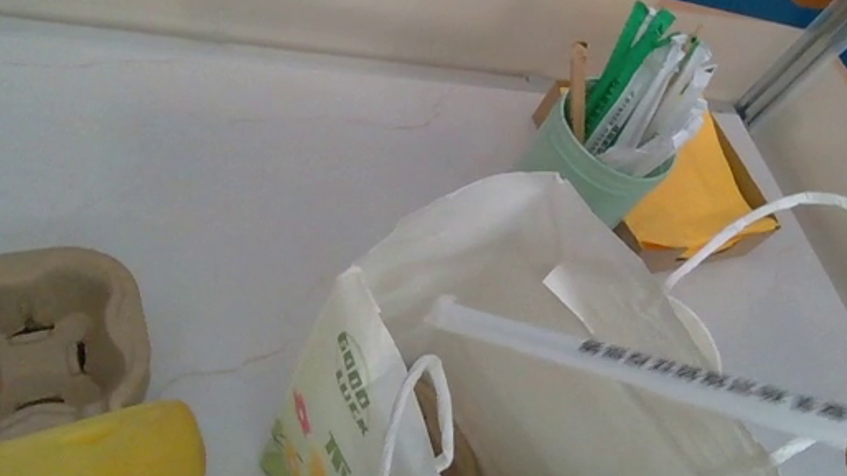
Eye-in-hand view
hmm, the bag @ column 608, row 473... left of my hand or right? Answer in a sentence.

Pretty sure it's right.

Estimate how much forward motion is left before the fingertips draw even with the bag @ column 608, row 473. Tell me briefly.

16.7 cm.

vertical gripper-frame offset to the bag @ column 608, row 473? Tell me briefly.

Around 20.2 cm down, I think.

